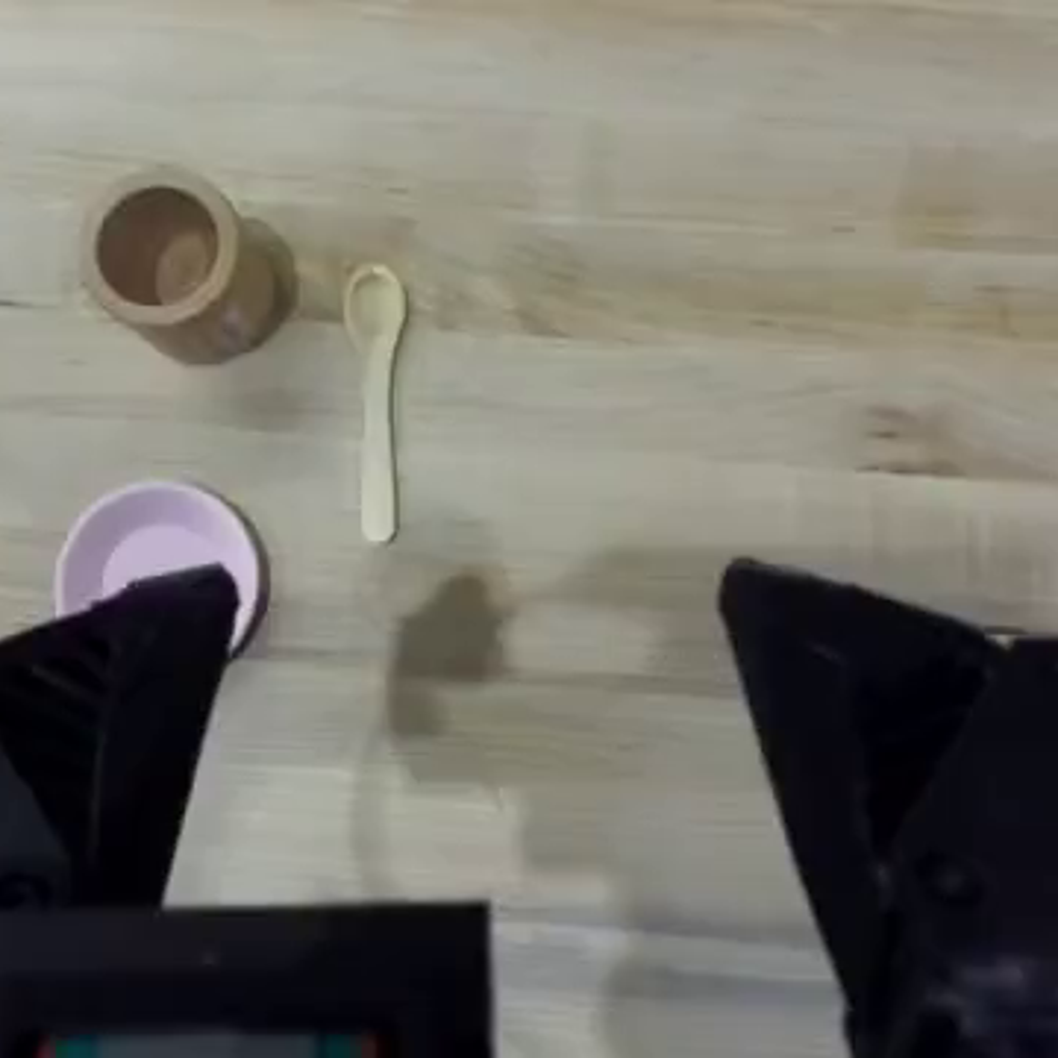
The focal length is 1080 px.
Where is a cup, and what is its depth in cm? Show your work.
Position in the image: (177, 265)
Edge pixels: (101, 201), (268, 335)
Apparent size = √((268 - 101)² + (335 - 201)²) = 214 px
True size ≈ 7.8 cm
Distance from the camera = focal length × true size / apparent size = 1080 × 7.8 / 214 = 39.4 cm
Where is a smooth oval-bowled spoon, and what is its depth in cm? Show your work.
Position in the image: (374, 289)
Edge pixels: (376, 265), (376, 542)
Apparent size = 542 - 265 = 277 px
True size ≈ 11.1 cm
Distance from the camera = focal length × true size / apparent size = 1080 × 11.1 / 277 = 43.3 cm
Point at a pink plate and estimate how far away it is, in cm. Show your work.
Position in the image: (157, 527)
Edge pixels: (70, 536), (261, 581)
Apparent size = √((261 - 70)² + (581 - 536)²) = 196 px
True size ≈ 7.7 cm
Distance from the camera = focal length × true size / apparent size = 1080 × 7.7 / 196 = 42.4 cm
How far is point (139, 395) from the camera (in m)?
0.432
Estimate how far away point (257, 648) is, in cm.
41.9
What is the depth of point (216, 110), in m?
0.444
